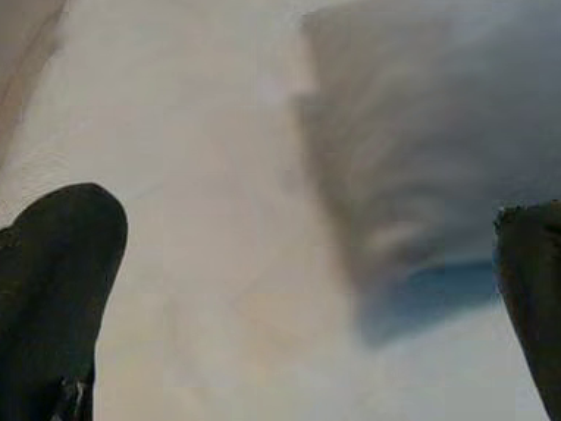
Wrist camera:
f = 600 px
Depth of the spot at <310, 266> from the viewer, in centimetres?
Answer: 35.5 cm
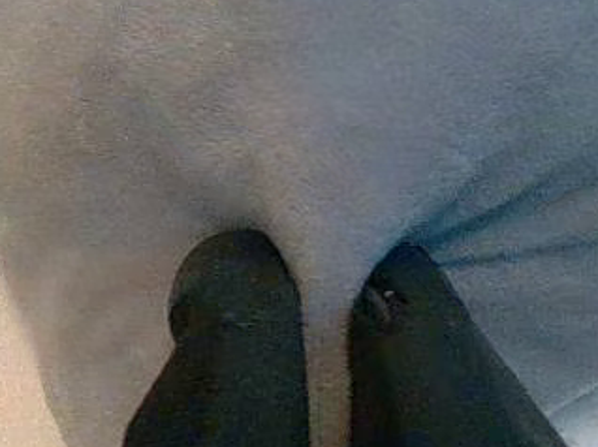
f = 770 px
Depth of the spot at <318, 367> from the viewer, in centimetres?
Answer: 8.1 cm
